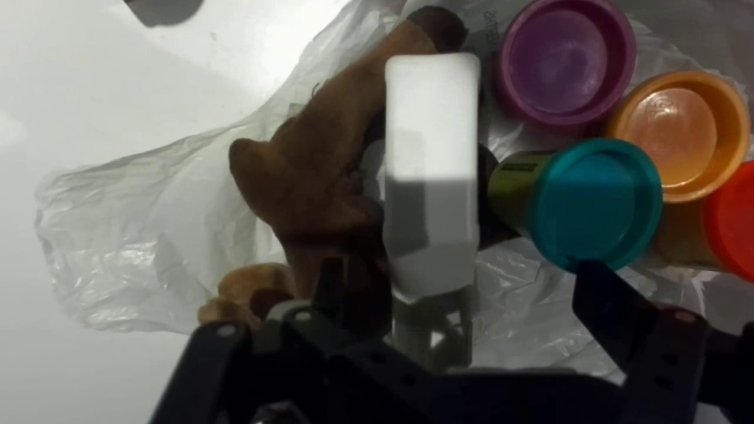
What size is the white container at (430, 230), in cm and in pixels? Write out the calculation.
Actual size: about 8.3 cm
Edge pixels: (430, 296), (432, 55)
Size in the image = sqrt((432 - 430)^2 + (296 - 55)^2) = 241 px
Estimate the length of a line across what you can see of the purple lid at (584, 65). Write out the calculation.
Actual size: about 5.2 cm
Edge pixels: (495, 65), (634, 65)
Size in the image = 634 - 495 = 139 px
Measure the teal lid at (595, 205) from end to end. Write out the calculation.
Actual size: about 4.5 cm
Edge pixels: (529, 205), (661, 205)
Size in the image = 661 - 529 = 132 px
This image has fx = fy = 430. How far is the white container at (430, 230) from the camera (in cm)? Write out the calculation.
Distance from the camera = focal length * actual size / size in the image = 430 * 8.3 / 241 = 14.8 cm
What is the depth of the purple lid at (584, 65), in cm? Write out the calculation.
Distance from the camera = focal length * actual size / size in the image = 430 * 5.2 / 139 = 16.1 cm
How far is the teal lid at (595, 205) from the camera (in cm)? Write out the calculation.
Distance from the camera = focal length * actual size / size in the image = 430 * 4.5 / 132 = 14.7 cm
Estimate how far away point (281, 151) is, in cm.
18.4
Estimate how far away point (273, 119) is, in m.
0.230
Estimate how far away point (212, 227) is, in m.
0.236
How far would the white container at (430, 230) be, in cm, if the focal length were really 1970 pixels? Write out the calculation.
Distance from the camera = focal length * actual size / size in the image = 1970 * 8.3 / 241 = 67.8 cm
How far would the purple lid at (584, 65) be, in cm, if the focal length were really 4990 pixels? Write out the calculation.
Distance from the camera = focal length * actual size / size in the image = 4990 * 5.2 / 139 = 186.7 cm
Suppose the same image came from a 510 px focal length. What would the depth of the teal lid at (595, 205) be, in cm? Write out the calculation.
Distance from the camera = focal length * actual size / size in the image = 510 * 4.5 / 132 = 17.4 cm
